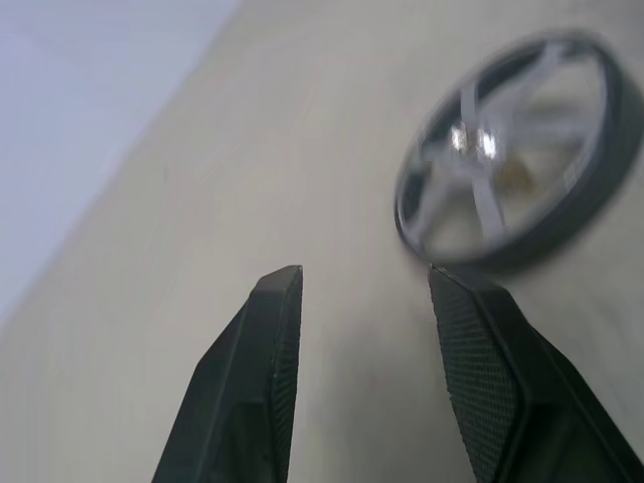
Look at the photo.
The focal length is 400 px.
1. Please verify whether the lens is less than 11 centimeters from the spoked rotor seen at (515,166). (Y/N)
N
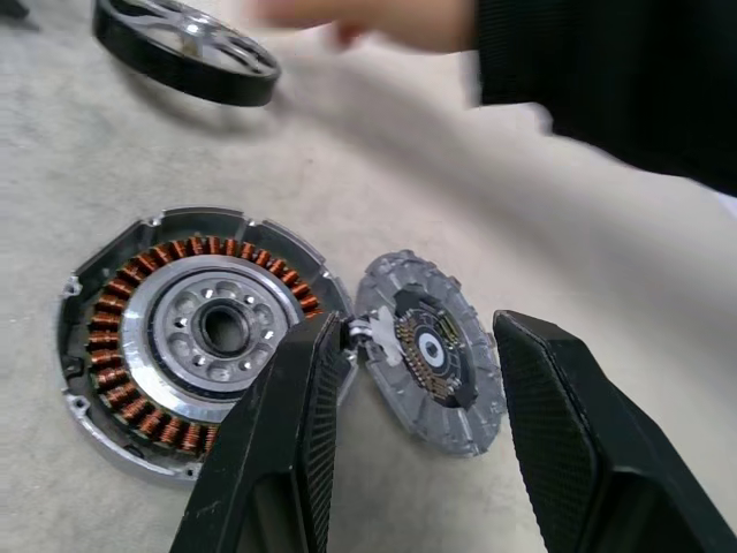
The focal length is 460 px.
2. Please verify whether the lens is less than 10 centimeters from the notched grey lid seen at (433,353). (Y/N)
N
